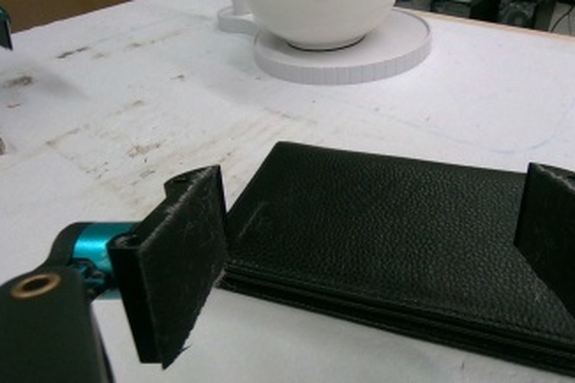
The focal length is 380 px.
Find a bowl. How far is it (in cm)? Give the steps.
Location: (321, 23)
Endpoints: (258, 23), (380, 23)
Size in the image = 380 − 258 = 122 px
True size ≈ 10.3 cm
Distance = focal length × true size / size in the image = 380 × 10.3 / 122 = 32.1 cm
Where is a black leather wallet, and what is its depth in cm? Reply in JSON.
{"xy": [371, 235], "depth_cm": 16.4}
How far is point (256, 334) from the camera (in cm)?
15.3
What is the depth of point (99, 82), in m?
0.345
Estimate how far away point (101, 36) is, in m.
0.440
